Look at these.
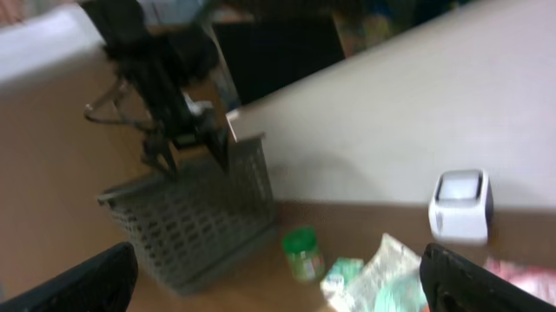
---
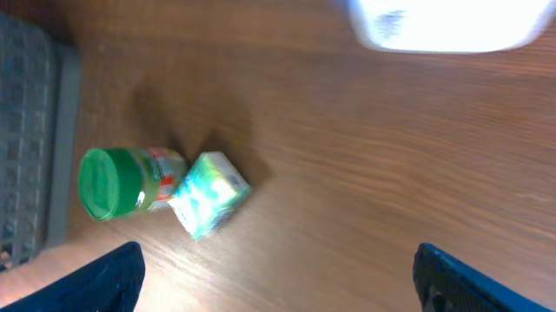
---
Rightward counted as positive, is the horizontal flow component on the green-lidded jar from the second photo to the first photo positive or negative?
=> positive
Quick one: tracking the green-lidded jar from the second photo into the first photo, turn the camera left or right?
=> right
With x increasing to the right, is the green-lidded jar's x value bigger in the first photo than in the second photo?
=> yes
